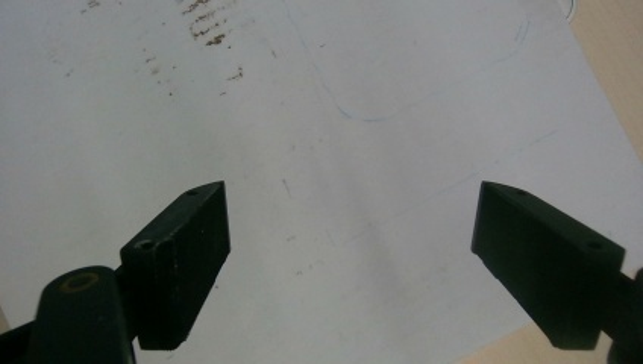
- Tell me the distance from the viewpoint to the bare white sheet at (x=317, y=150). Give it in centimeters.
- 25.9cm
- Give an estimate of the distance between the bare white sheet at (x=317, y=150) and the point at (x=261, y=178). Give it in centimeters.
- 4.9cm
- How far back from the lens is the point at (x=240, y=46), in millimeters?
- 262mm
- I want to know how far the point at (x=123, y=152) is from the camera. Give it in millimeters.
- 257mm
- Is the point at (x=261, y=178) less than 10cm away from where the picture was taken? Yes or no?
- no
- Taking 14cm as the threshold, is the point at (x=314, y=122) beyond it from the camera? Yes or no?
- yes
